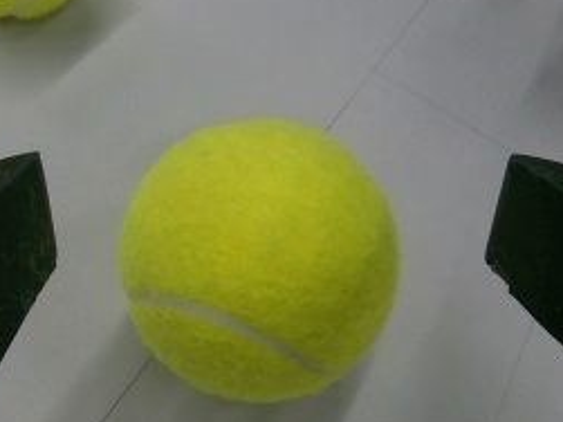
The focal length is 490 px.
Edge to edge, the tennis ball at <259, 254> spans six centimetres.
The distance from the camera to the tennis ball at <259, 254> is nine centimetres.
